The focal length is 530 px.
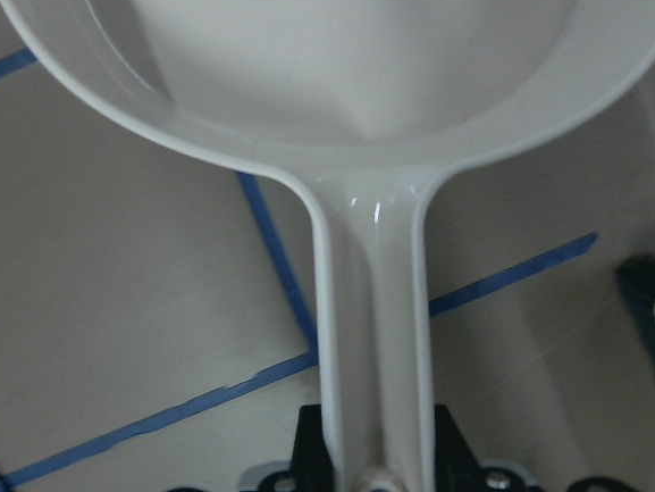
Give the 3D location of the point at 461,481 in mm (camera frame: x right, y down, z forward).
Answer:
(28, 50, 111)

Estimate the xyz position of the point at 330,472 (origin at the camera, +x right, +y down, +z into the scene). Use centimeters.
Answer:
(0.1, 5.3, 12.5)

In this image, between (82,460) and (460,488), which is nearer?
(460,488)

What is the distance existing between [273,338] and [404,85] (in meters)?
0.200

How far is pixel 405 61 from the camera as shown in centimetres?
18.9

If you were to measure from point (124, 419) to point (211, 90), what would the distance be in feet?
0.827

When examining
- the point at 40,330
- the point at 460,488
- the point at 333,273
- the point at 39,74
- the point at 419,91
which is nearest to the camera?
the point at 460,488

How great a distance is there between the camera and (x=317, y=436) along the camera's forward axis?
130 mm

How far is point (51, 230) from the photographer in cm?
32.9

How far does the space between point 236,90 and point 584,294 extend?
10.13 inches

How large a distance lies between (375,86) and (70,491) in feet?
1.101

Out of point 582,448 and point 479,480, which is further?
point 582,448

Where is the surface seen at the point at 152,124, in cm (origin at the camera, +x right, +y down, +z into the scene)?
(-5.1, -3.5, 15.5)

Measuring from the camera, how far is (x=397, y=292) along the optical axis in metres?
0.140

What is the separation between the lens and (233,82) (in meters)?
0.187

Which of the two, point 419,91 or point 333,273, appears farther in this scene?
point 419,91

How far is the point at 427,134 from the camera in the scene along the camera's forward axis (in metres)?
0.185

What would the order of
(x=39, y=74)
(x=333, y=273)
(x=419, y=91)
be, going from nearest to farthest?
1. (x=333, y=273)
2. (x=419, y=91)
3. (x=39, y=74)

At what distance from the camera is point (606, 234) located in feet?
1.065

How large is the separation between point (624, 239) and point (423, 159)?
9.18 inches

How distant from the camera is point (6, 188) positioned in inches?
12.75

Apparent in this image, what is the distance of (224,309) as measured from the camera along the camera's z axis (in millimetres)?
337

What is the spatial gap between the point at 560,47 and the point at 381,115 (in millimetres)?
67
